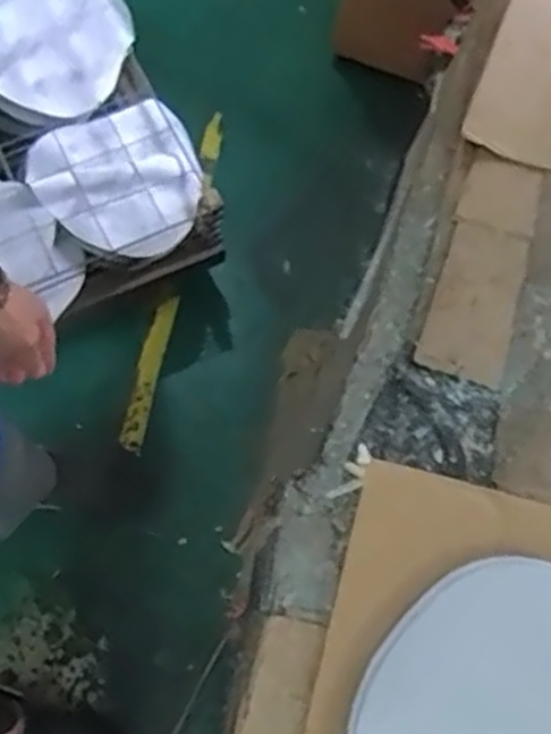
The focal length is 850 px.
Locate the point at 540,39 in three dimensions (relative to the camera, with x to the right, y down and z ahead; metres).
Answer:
(0.278, -0.345, 0.951)

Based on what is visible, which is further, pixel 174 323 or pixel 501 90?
pixel 174 323

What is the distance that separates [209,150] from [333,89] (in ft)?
1.109

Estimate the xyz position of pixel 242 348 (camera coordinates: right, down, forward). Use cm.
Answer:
(-6.5, -3.4, 163.5)

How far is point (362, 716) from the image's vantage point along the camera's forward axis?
2.050 feet

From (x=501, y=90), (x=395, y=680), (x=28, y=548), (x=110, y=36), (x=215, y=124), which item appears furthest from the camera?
(x=215, y=124)

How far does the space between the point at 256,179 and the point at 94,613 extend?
1001mm

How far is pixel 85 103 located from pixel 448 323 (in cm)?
97.7

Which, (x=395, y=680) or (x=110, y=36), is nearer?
(x=395, y=680)

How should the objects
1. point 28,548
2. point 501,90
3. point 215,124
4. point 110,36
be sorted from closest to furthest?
point 501,90 → point 28,548 → point 110,36 → point 215,124

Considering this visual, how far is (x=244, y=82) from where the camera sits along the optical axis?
2005 mm

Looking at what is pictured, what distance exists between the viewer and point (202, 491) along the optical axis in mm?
1510

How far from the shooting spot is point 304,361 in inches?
62.52

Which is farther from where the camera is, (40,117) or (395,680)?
(40,117)

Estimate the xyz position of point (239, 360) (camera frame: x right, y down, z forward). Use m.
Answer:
(-0.069, -0.012, 1.626)

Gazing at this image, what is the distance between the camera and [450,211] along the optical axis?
88.6 centimetres

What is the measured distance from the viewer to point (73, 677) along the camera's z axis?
4.438 feet

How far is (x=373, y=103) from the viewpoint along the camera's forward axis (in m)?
1.917

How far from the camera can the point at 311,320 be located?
1648 mm

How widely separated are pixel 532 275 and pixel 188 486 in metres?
0.832

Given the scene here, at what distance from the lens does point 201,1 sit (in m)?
2.082

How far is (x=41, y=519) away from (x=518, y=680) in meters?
1.004

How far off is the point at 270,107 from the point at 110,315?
663 mm
